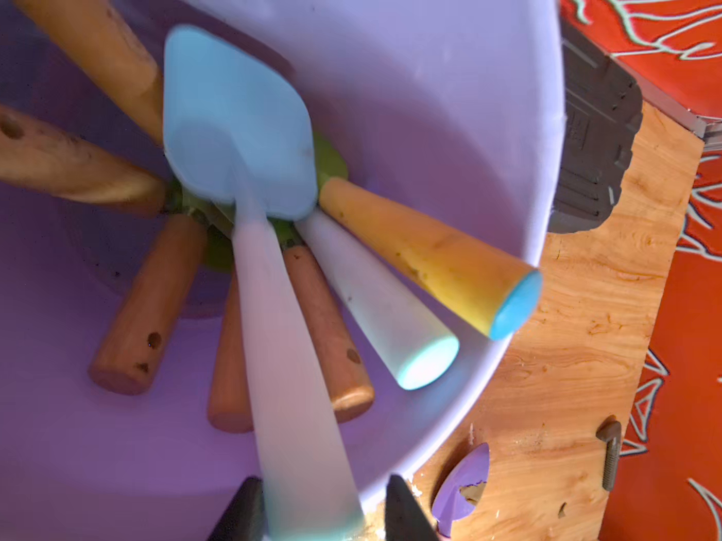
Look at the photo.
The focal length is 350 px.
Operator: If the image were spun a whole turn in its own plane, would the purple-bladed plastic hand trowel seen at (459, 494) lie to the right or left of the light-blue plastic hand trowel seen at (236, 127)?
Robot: right
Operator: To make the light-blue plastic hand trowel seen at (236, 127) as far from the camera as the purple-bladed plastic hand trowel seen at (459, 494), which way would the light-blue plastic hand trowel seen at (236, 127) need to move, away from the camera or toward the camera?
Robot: away from the camera
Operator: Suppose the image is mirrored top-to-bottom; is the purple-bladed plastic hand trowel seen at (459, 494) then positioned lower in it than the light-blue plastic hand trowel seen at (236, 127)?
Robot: no
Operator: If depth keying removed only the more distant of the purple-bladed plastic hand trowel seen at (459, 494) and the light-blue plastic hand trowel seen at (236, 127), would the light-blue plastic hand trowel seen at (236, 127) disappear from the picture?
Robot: no
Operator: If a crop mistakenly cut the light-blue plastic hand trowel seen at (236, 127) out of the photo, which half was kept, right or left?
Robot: right
